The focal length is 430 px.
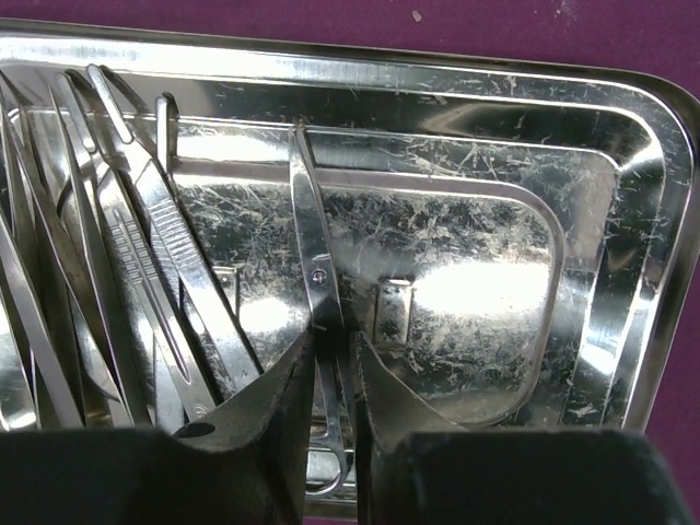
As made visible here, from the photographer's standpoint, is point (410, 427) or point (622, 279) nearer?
point (410, 427)

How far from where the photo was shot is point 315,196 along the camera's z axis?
0.455ft

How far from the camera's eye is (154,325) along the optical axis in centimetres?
14.9

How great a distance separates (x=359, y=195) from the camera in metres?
0.139

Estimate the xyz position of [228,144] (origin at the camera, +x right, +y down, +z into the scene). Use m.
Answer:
(-0.041, -0.038, 0.134)

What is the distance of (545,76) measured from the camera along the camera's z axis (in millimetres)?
126

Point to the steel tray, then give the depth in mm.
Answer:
[645, 219], 140 mm

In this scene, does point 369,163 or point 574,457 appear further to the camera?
point 369,163

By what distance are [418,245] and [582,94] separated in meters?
0.068

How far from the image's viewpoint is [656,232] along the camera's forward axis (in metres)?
0.141

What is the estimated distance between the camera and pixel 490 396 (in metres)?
0.159

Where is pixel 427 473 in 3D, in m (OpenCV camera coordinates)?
(0.005, 0.015, 0.032)

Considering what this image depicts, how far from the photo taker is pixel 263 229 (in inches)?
5.57

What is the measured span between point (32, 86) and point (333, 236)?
0.337ft

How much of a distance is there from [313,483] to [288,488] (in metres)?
0.104

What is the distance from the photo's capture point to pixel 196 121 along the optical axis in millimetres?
132

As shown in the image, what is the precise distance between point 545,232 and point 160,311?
0.134 meters

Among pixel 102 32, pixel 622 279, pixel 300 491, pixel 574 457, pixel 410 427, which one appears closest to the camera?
pixel 574 457

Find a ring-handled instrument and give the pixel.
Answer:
(308, 230)
